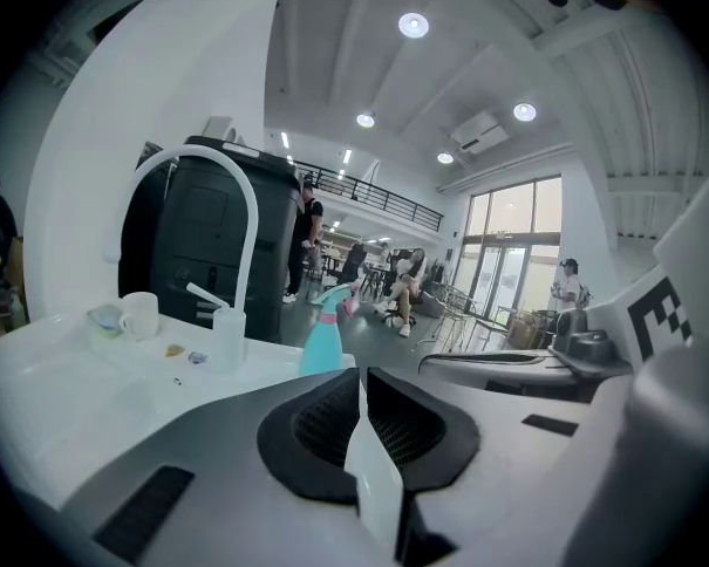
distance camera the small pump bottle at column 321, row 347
About 29.8 cm
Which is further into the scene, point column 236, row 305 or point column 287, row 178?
Point column 287, row 178
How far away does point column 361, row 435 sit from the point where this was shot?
About 21.4 cm
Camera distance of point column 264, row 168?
About 53.6 cm
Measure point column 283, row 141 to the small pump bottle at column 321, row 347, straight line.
About 649.0 cm
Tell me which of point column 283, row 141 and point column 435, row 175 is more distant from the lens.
Point column 435, row 175
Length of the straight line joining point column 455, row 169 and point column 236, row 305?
About 729.7 cm
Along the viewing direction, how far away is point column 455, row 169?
About 504.3 cm
